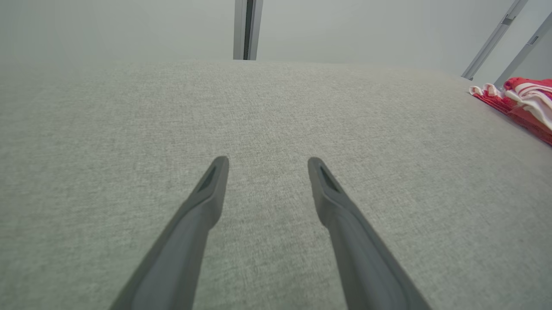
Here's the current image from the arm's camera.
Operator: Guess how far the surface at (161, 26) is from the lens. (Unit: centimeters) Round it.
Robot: From the lens, the surface at (161, 26) is about 49 cm away.
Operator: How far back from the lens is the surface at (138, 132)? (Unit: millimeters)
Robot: Along the camera's viewing axis, the surface at (138, 132) is 156 mm out.
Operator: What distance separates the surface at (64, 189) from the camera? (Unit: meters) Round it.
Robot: The surface at (64, 189) has a depth from the camera of 0.11 m.
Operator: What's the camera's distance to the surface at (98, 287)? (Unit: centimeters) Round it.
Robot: Relative to the camera, the surface at (98, 287) sits at a depth of 9 cm.
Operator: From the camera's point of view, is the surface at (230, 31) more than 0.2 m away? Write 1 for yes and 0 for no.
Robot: 1
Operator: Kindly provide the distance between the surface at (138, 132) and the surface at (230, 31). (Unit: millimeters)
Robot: The actual distance between the surface at (138, 132) and the surface at (230, 31) is close to 490 mm.
